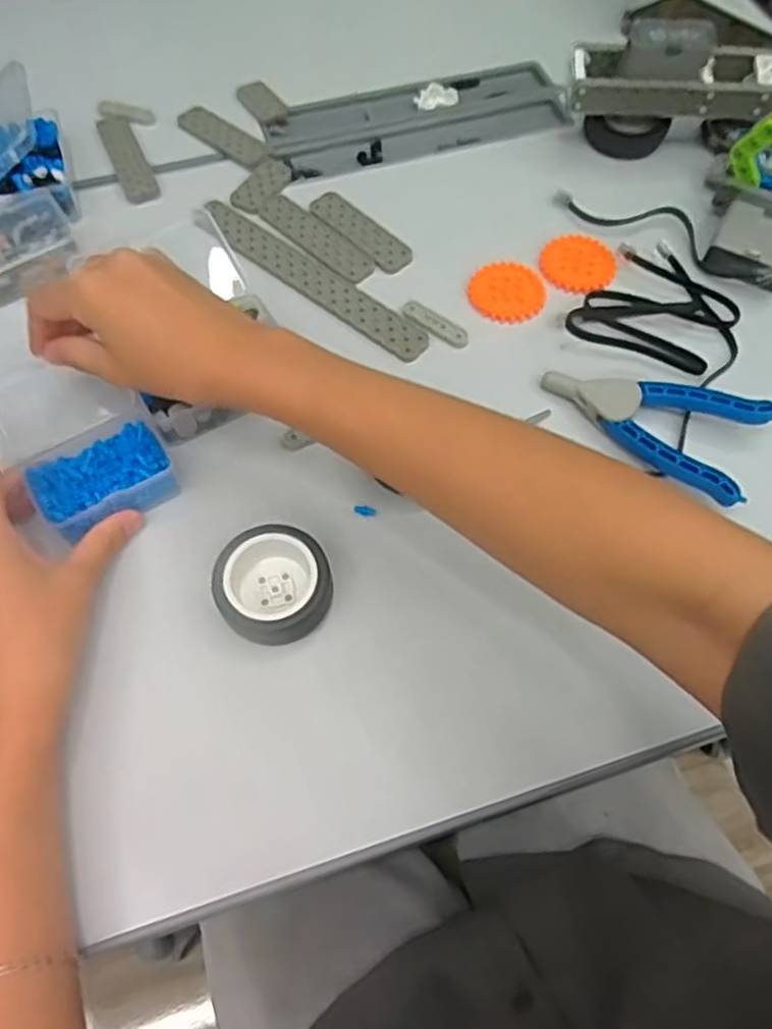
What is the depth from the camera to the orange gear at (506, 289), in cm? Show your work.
Opposite edges: (466, 293), (546, 293)
Actual size across the line of sight ≈ 5.4 cm
Size in pixels = 546 − 466 = 80 px
Focal length ≈ 740 px
Distance from the camera = focal length × actual size / size in pixels = 740 × 5.4 / 80 = 50.0 cm
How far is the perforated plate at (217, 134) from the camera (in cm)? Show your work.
Opposite edges: (181, 113), (264, 162)
Actual size across the line of sight ≈ 7.4 cm
Size in pixels = √((264 − 181)² + (162 − 113)²) = 96 px
Distance from the camera = focal length × actual size / size in pixels = 740 × 7.4 / 96 = 57.0 cm
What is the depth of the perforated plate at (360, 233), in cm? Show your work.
Opposite edges: (320, 196), (406, 267)
Actual size across the line of sight ≈ 7.8 cm
Size in pixels = √((406 − 320)² + (267 − 196)²) = 112 px
Distance from the camera = focal length × actual size / size in pixels = 740 × 7.8 / 112 = 51.5 cm
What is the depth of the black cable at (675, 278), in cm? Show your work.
Opposite edges: (559, 190), (715, 380)
Actual size across the line of sight ≈ 16.5 cm
Size in pixels = √((715 − 559)² + (380 − 190)²) = 246 px
Distance from the camera = focal length × actual size / size in pixels = 740 × 16.5 / 246 = 49.6 cm
